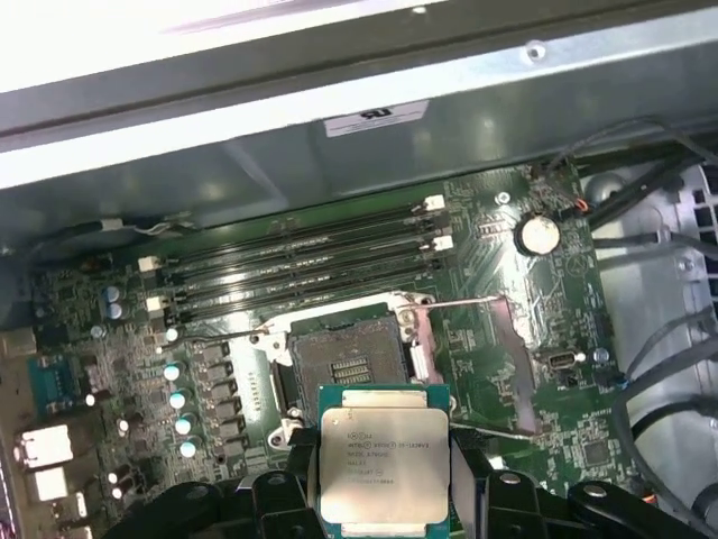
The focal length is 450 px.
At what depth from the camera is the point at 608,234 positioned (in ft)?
0.842

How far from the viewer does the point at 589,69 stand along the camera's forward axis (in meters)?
0.094

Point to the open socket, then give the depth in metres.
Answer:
[349, 362], 0.238 metres

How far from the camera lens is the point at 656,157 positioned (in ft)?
0.834

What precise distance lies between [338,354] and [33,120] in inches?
6.87

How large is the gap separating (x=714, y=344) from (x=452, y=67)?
0.167 meters

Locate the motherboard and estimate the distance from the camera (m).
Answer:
[585, 326], 0.241 m

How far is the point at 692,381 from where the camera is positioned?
0.840 feet

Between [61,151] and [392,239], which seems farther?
[392,239]

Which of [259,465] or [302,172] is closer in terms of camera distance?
[302,172]

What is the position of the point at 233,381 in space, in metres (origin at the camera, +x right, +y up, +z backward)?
(-0.067, -0.057, -0.239)

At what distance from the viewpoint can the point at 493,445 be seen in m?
0.240

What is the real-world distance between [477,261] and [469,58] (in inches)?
6.28

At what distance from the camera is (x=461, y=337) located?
0.241 meters

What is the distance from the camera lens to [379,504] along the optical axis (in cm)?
14.1

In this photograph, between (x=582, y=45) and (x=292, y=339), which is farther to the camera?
(x=292, y=339)

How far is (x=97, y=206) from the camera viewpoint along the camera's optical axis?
16.5 cm

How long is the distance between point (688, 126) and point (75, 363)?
0.348 metres

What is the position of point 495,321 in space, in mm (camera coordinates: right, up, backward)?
(74, -25, -241)

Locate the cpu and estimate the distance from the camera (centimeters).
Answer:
(385, 465), 14.1 centimeters
